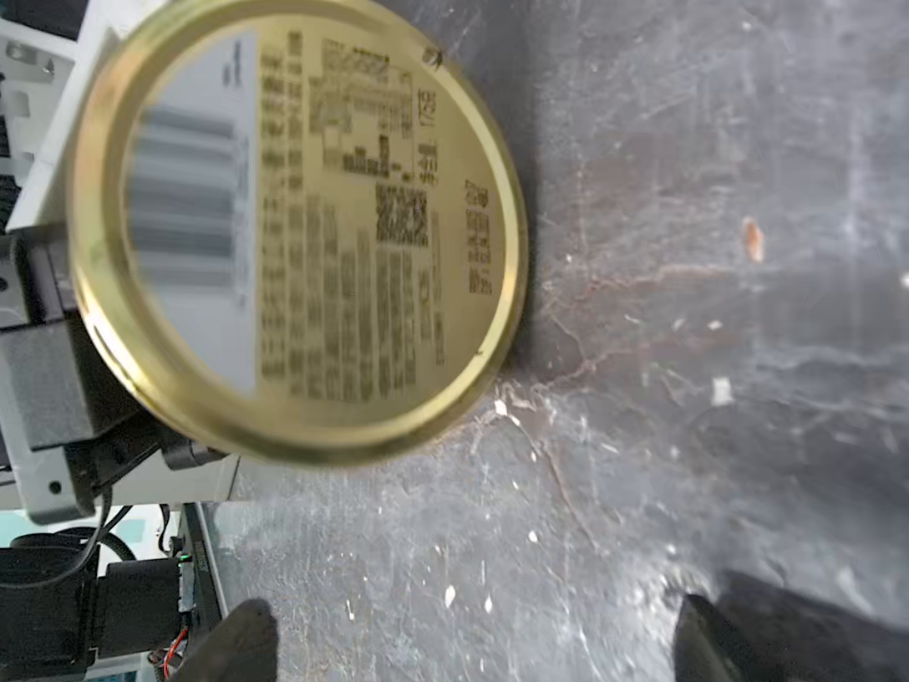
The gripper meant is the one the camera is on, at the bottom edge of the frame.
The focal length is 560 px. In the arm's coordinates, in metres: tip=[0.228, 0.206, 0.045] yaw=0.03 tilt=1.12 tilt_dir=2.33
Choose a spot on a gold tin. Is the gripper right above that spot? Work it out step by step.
Gold tin: pixel (297, 211)
Spot straight below the gripper: (607, 609)
Gap right in the image ≈ -0.026 m
Gap up in the image ≈ 0.075 m
Image right, in the arm's axes = (cos(yaw), sin(yaw)) = (cos(0.03), sin(0.03)) = (1.000, 0.030)
Image up, in the arm's axes = (-sin(yaw), cos(yaw)) = (-0.030, 1.000)
Move = gap right × image right + gap up × image up = -0.026 × (1.000, 0.030) + 0.075 × (-0.030, 1.000) = (-0.028, 0.074) m
Target = tip + move = (0.228, 0.206) + (-0.028, 0.074) = (0.200, 0.280) m
Length of the move = √((-0.028)² + 0.074²) = 0.079 m
Lined up (within 0.02 m)? 0.079 ≥ 0.02, so no
